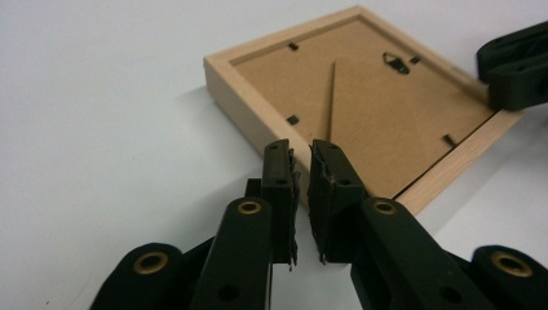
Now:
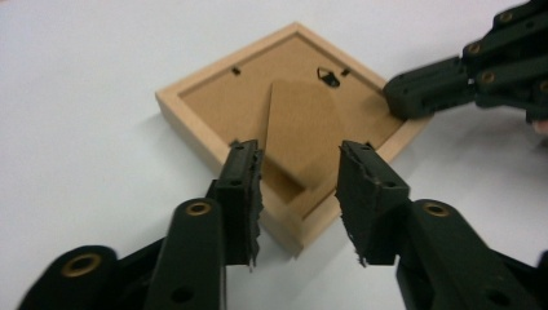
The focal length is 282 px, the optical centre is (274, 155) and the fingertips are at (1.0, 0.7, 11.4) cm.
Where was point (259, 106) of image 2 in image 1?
[319, 85]
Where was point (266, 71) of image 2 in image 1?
[327, 51]
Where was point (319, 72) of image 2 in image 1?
[386, 58]
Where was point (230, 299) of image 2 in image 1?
[274, 298]
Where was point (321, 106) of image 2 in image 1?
[389, 93]
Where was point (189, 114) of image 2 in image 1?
[242, 82]
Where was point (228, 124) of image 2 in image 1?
[284, 99]
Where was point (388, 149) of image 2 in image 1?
[472, 144]
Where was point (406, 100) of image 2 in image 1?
[517, 80]
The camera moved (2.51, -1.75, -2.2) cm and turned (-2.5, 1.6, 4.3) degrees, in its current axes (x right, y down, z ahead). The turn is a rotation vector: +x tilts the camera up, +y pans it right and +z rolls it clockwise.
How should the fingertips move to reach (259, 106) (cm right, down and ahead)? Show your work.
Same point in image 1: (319, 85)
Lens distortion: small
Without the rotation = (319, 85) rotated by (2.5, -1.6, -4.3) degrees = (306, 69)
Parallax in x = 306 − 259 = 47 px
Pixels from centre = 306 − 274 = 32 px
Depth = (focal length × move right − pixels from centre × move ahead) / parallax = (282 × 2.51 − 32 × (-2.2)) / 47 = (707.82 − (-70.4)) / 47 = 778.22 / 47 = 16.6 cm
Right of the camera = (x − centre x) × depth / focal length = (259 − 274) × 16.6 / 282 = -0.9 cm
Down from the camera = (y − centre y) × depth / focal length = (106 − 155) × 16.6 / 282 = -2.9 cm
From the fingertips = (right, down, depth) − fingertips = (-0.9, -2.9, 16.6) − (1.0, 0.7, 11.4) = (-1.9, -3.6, 5.2) cm
Is that point where the fingertips would close? no
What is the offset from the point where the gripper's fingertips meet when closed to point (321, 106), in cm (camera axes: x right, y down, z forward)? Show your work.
Same point in image 1: (389, 93)
Lens distortion: small
Without the rotation = (389, 93) rotated by (2.5, -1.6, -4.3) degrees = (376, 73)
Parallax in x = 376 − 321 = 55 px
Pixels from centre = 376 − 274 = 102 px
Depth = (focal length × move right − pixels from centre × move ahead) / parallax = (282 × 2.51 − 102 × (-2.2)) / 55 = (707.82 − (-224.4)) / 55 = 932.22 / 55 = 16.9 cm
Right of the camera = (x − centre x) × depth / focal length = (321 − 274) × 16.9 / 282 = 2.8 cm
Down from the camera = (y − centre y) × depth / focal length = (106 − 155) × 16.9 / 282 = -2.9 cm
From the fingertips = (right, down, depth) − fingertips = (2.8, -2.9, 16.9) − (1.0, 0.7, 11.4) = (1.8, -3.6, 5.5) cm
Is that point where the fingertips would close? no
